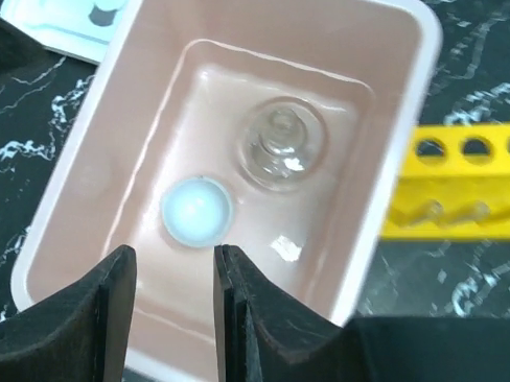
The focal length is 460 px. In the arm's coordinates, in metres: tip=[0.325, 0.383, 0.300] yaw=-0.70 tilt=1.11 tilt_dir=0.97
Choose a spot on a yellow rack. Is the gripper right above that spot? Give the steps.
Yellow rack: pixel (509, 181)
Where the gripper would land: (243, 284)
Offset right in the image ≈ 0.199 m
Offset up in the image ≈ 0.066 m
Image right, in the arm's axes = (cos(yaw), sin(yaw)) = (cos(-0.70), sin(-0.70)) = (0.765, -0.644)
Image up, in the arm's axes = (-sin(yaw), cos(yaw)) = (0.644, 0.765)
Move = offset right × image right + offset up × image up = 0.199 × (0.765, -0.644) + 0.066 × (0.644, 0.765) = (0.195, -0.078) m
Goal = tip + move = (0.325, 0.383) + (0.195, -0.078) = (0.520, 0.305) m
Distance to move = √(0.195² + (-0.078)²) = 0.210 m
Lined up (within 0.02 m)? 0.210 ≥ 0.02, so no
